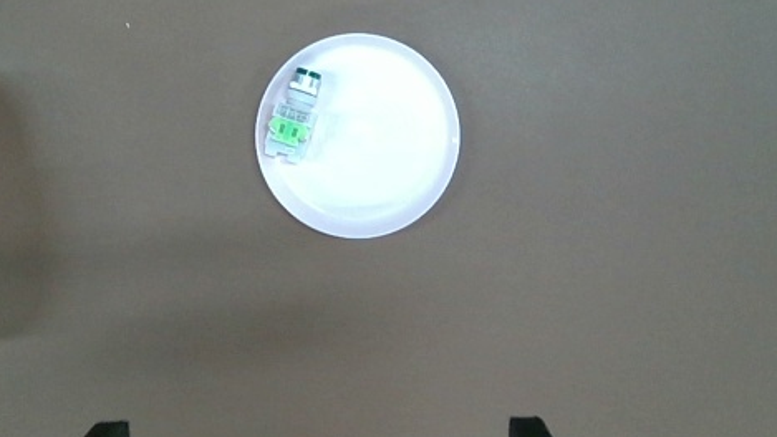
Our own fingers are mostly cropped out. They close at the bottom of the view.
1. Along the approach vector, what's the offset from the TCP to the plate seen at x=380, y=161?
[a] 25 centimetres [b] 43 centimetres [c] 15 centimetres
[b]
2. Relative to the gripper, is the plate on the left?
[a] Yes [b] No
[b]
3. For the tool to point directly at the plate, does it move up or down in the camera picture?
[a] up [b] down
[a]
